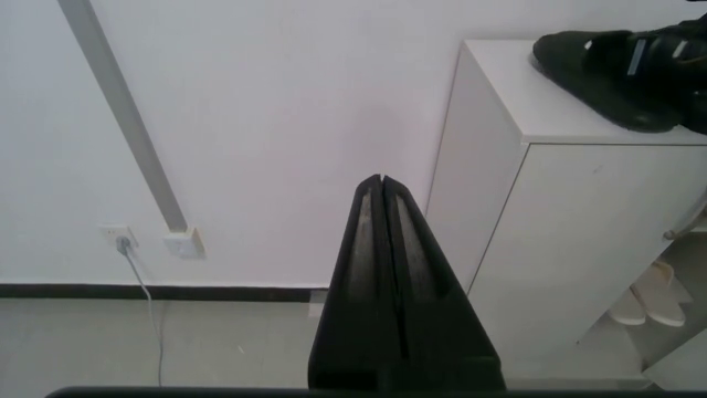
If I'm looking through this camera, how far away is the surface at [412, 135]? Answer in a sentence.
From the viewpoint of this photo, the surface at [412, 135] is 66 centimetres away.

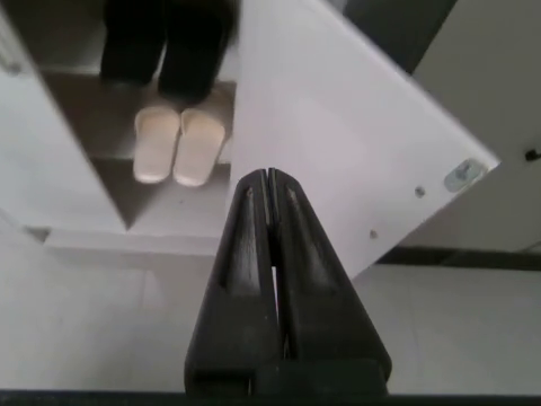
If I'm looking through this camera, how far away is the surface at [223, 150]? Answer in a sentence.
From the viewpoint of this photo, the surface at [223, 150] is 70 centimetres away.

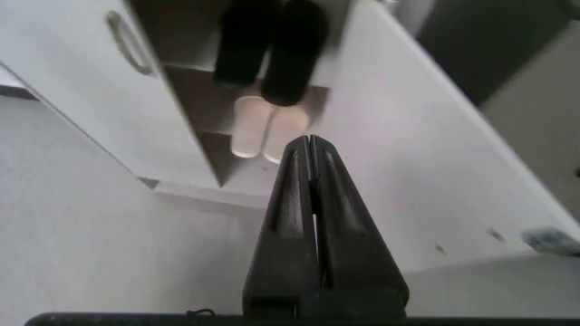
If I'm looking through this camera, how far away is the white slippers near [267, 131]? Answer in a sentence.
From the viewpoint of this photo, the white slippers near [267, 131] is 69 centimetres away.

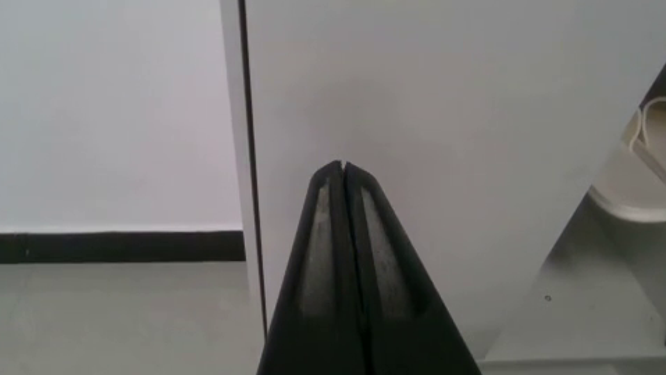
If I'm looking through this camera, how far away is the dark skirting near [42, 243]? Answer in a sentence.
From the viewpoint of this photo, the dark skirting near [42, 243] is 68 centimetres away.

